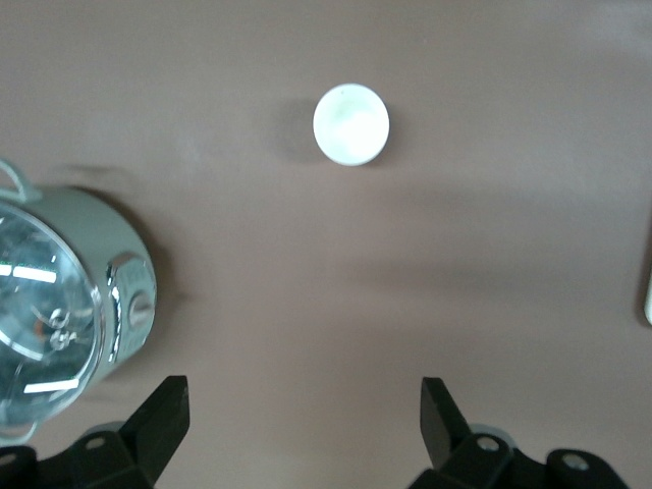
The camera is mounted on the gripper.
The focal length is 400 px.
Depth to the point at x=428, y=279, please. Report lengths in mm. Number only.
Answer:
511
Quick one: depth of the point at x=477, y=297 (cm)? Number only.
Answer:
51.5
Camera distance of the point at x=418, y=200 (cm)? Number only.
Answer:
49.2
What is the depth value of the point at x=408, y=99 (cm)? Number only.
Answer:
47.1
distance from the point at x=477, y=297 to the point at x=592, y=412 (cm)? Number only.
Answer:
23.8
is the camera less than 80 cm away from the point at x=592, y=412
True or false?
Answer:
True.
